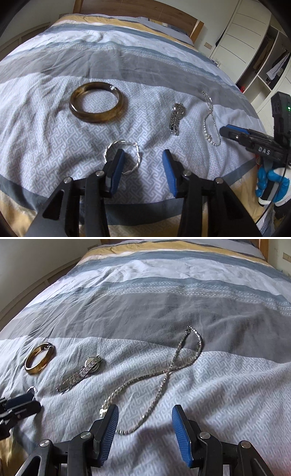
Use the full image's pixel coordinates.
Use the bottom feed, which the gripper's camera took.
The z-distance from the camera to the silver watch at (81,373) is 7.0in.
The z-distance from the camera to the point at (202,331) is 7.5in.
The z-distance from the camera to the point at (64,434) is 4.9in.
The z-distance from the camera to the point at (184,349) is 6.9in.
